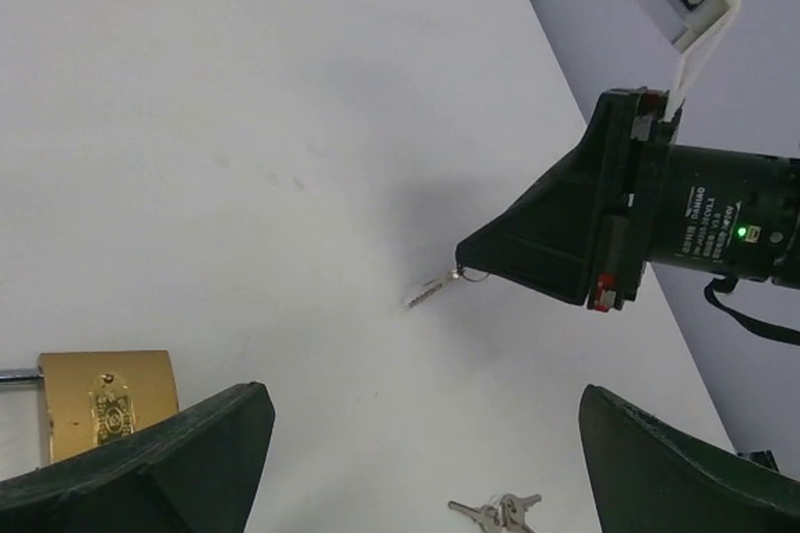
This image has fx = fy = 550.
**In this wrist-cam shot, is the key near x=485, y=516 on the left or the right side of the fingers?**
right

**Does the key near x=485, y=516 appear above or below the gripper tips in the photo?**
below

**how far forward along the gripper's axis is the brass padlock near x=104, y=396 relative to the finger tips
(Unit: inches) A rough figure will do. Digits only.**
1

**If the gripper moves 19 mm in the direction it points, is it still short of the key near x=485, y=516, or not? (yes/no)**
yes

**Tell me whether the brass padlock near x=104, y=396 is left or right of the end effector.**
left

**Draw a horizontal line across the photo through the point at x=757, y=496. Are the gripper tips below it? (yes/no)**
no

